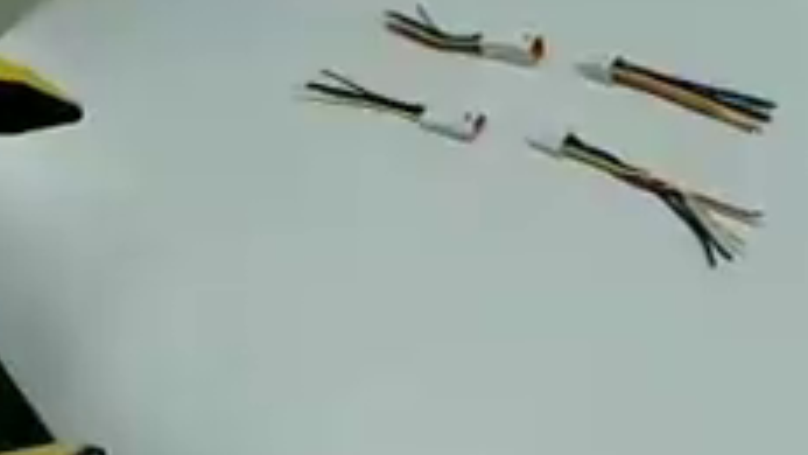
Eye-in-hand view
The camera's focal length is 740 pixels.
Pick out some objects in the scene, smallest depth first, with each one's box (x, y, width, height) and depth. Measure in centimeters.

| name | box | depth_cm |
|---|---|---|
| multicolored wire connector | [528, 133, 235, 133] | 23.4 |
| multicolored wire connector | [581, 56, 196, 77] | 26.8 |

